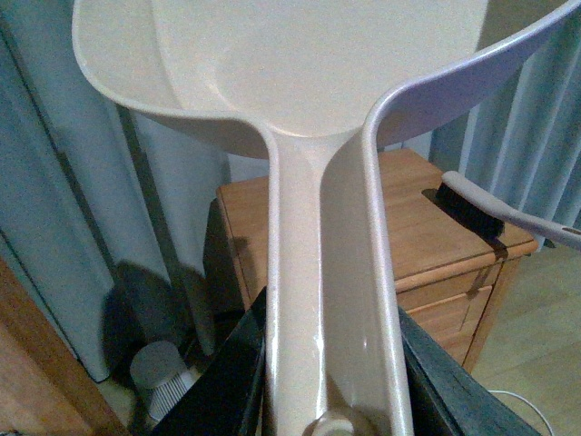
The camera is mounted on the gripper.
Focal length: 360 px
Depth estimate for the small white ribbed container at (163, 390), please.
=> It's roughly 81.3 centimetres from the lens.
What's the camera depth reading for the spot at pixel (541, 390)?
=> The spot at pixel (541, 390) sits about 87.5 centimetres away.
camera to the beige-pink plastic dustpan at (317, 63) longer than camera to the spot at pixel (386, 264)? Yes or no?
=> Yes
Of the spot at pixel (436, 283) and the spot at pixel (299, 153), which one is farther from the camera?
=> The more distant is the spot at pixel (436, 283).
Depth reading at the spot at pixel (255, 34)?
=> The depth is 20.3 centimetres.
